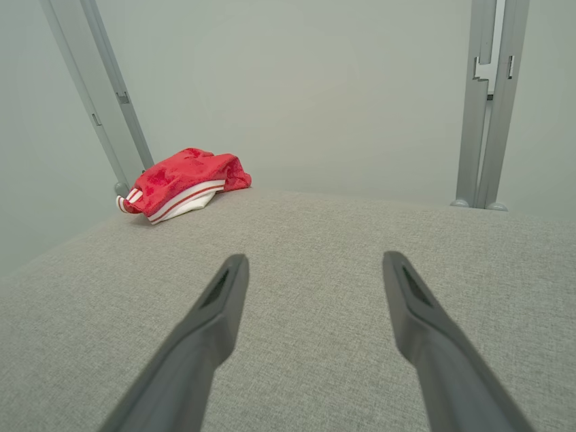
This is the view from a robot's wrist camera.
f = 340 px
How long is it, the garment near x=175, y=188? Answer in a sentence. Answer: In real life, the garment near x=175, y=188 is about 20.5 centimeters long.
